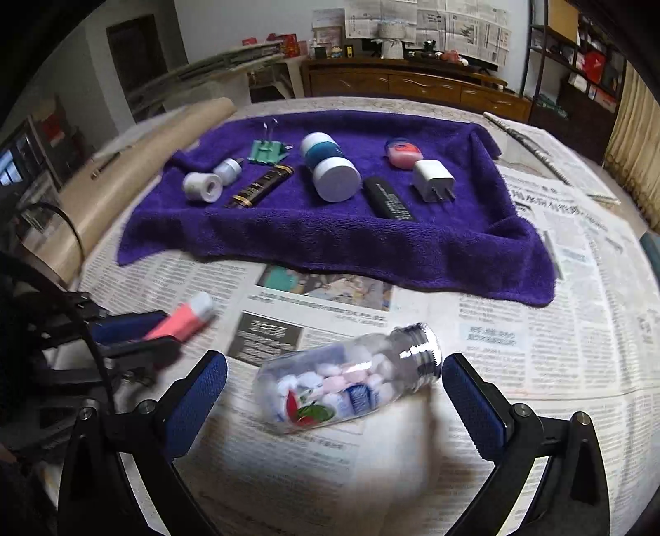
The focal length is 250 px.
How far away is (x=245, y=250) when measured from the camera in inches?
6.76

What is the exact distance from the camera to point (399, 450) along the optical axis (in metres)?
0.102

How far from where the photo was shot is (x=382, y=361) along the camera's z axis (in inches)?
4.06

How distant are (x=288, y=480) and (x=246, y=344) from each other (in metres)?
0.081

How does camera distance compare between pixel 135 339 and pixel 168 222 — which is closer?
pixel 135 339

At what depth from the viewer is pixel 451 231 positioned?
130mm

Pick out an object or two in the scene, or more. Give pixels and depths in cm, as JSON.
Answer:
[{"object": "dark tube", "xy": [260, 188], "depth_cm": 20.9}, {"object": "pink case", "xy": [404, 155], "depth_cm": 21.5}, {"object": "green binder clip", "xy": [268, 151], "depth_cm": 24.7}, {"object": "white charger plug", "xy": [433, 182], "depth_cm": 17.8}, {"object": "black bar", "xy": [390, 200], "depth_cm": 18.2}, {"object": "blue-and-white cylinder", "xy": [328, 167], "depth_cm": 17.5}]

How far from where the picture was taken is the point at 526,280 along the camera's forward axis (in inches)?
5.46

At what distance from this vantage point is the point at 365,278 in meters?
0.162

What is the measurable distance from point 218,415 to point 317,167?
0.182 metres

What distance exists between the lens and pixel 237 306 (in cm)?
15.6

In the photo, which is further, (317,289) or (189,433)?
(317,289)

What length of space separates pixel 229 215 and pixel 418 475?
18.9 centimetres

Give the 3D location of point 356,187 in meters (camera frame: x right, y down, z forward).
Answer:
(0.017, -0.076, 0.195)

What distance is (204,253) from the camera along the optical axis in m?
0.175

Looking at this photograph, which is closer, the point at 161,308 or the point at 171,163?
the point at 161,308

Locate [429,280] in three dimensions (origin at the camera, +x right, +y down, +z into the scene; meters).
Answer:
(0.058, -0.001, 0.149)

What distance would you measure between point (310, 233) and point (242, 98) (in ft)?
5.401
